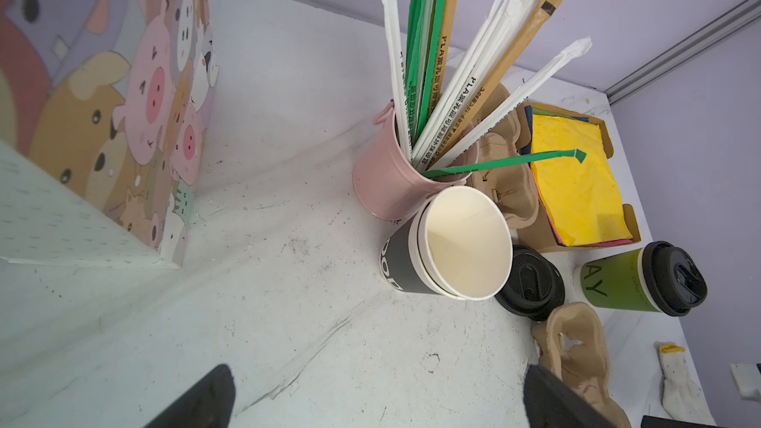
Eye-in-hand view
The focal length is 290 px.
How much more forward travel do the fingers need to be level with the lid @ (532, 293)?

23.2 cm

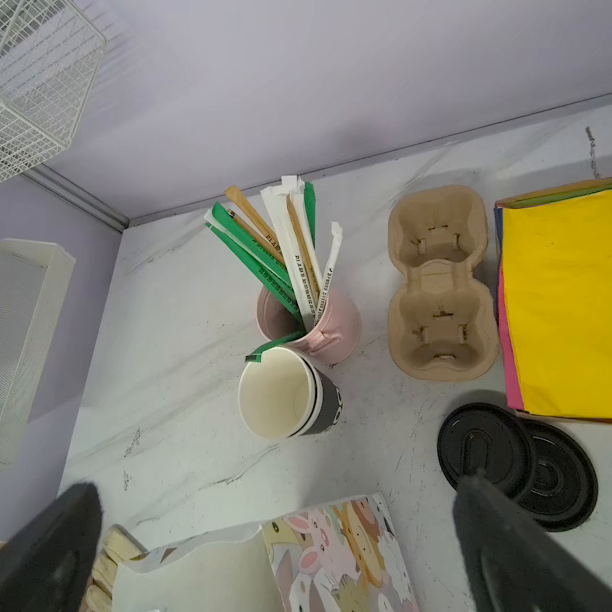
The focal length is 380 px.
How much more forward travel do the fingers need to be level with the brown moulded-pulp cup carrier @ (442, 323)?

31.1 cm

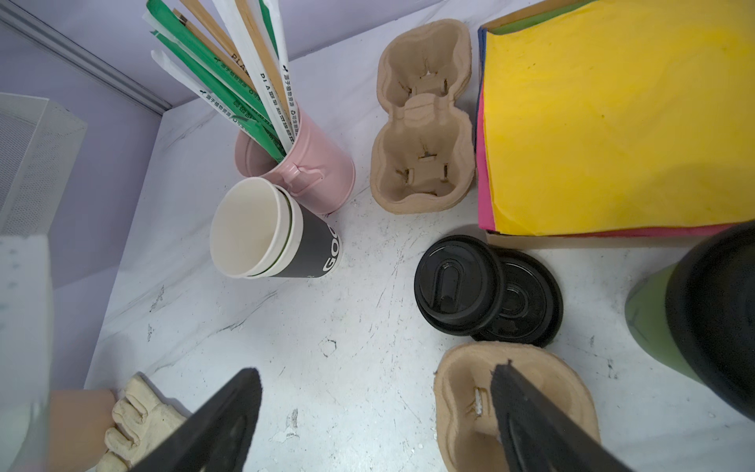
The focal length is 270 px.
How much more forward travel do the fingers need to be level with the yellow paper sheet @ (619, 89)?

17.4 cm

